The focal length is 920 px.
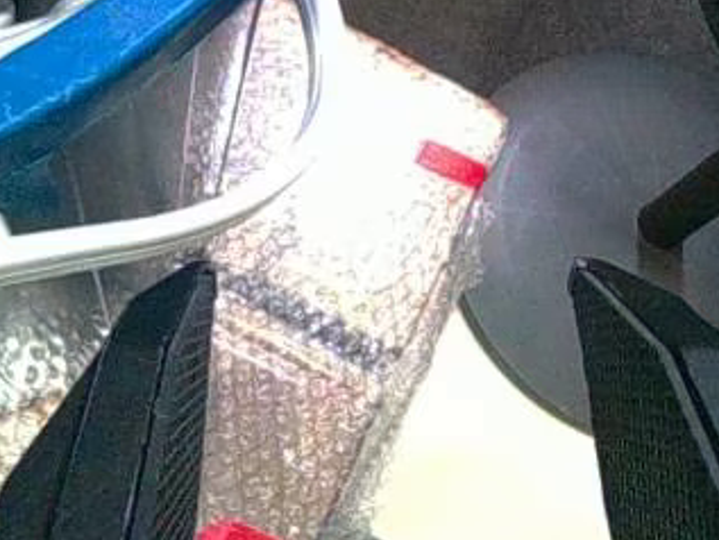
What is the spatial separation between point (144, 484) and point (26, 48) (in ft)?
0.252

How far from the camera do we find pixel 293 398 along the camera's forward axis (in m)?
0.420

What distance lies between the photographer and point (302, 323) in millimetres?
429

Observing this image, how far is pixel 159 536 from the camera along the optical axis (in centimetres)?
7.8

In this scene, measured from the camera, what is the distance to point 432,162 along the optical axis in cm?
46.3

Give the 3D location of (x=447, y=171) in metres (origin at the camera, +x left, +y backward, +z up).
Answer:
(-0.044, -0.464, 0.050)

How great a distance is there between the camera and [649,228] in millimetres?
701

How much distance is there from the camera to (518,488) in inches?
25.84

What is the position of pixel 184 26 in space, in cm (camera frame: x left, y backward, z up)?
(2.7, -13.6, 3.7)

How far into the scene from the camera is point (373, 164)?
459 millimetres

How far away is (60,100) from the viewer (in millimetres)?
125

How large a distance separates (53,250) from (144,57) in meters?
0.055

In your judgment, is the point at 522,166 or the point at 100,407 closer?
the point at 100,407

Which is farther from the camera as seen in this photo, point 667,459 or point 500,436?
point 500,436

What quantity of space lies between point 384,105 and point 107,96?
34.7 cm

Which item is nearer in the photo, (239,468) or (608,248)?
(239,468)

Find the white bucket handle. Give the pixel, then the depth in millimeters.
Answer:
[144, 232], 188 millimeters

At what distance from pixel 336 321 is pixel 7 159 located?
0.309 m
